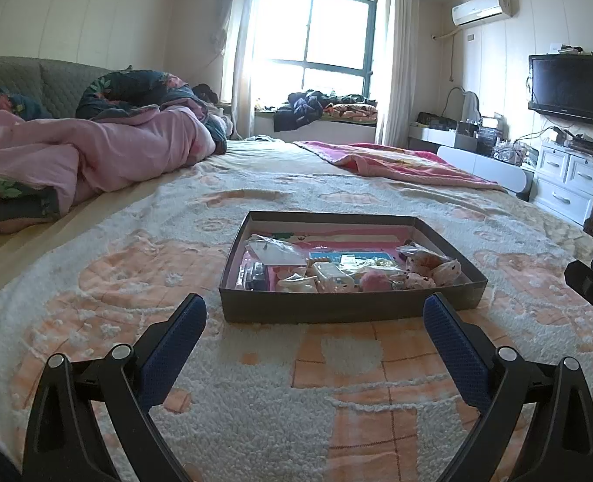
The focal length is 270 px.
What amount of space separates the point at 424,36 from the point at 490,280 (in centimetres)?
340.0

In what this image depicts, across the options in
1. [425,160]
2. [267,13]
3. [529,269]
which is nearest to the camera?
[529,269]

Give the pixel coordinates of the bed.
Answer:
(96, 277)

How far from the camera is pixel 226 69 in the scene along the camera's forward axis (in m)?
2.246

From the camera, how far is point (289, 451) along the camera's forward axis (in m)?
0.134

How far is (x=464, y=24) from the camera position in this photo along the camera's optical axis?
178.7cm

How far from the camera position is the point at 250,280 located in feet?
0.872

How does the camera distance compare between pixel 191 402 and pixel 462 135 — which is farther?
pixel 462 135

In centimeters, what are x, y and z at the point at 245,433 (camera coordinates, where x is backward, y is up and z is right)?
(-14.4, -12.9, -3.6)

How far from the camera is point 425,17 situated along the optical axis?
6.995 feet

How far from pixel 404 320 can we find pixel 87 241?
0.489 m

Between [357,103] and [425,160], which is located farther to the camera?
[357,103]

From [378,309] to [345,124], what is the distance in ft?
9.483

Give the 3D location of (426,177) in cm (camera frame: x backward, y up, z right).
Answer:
(-89.5, 23.1, 48.2)

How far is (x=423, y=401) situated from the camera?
16.3 centimetres

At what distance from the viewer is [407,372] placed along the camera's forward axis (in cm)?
19.3

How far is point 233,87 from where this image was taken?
227.6 centimetres

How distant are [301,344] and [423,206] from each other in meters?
0.571
